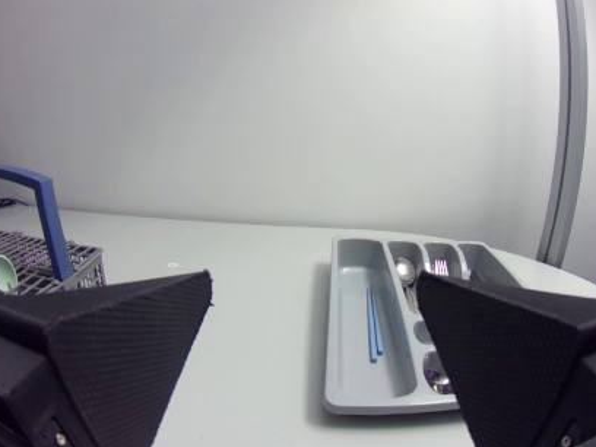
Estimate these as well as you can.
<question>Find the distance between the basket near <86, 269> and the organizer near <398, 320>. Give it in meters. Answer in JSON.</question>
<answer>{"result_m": 0.347}</answer>
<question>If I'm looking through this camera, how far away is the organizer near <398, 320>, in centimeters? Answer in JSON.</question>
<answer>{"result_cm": 37.1}</answer>
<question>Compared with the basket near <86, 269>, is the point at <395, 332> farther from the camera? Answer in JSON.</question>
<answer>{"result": true}</answer>
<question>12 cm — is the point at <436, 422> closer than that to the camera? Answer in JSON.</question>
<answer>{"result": false}</answer>
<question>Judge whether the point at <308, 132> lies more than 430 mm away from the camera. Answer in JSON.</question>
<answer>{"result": true}</answer>
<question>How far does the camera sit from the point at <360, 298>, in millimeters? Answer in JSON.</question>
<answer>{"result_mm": 483}</answer>
